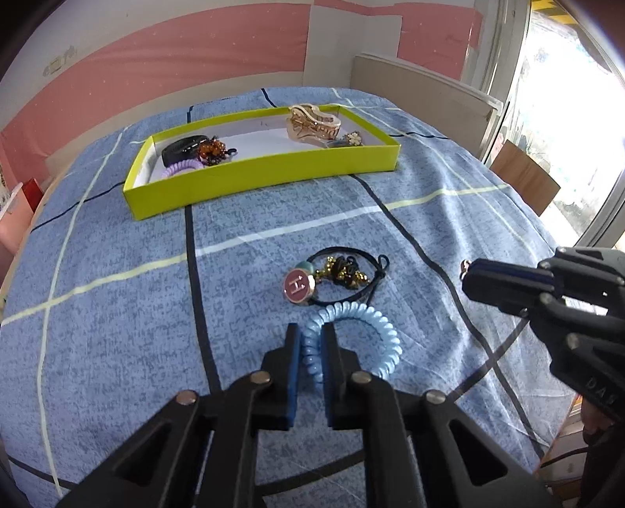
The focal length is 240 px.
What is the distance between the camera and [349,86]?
49.38 inches

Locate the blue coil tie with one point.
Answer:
(375, 324)

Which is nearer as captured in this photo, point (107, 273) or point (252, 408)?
point (252, 408)

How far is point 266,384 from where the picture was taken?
72 mm

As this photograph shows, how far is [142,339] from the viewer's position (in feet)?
0.37

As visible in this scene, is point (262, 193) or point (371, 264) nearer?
point (371, 264)

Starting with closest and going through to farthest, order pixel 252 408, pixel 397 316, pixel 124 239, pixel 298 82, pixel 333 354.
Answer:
1. pixel 252 408
2. pixel 333 354
3. pixel 397 316
4. pixel 124 239
5. pixel 298 82

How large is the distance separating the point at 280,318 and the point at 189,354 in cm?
5.7

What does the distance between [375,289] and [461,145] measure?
898 millimetres

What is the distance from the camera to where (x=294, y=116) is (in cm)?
27.1

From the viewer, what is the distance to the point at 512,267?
9.4 centimetres

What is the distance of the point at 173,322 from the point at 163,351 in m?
0.02

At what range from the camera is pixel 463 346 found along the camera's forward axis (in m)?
0.12

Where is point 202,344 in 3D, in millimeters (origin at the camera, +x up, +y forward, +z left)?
(-49, 116, 61)

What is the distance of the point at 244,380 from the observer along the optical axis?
0.237ft

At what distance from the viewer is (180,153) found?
8.87 inches

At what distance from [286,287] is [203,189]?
0.12 m

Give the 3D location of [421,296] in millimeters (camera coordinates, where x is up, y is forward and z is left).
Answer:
(-28, 147, -73)
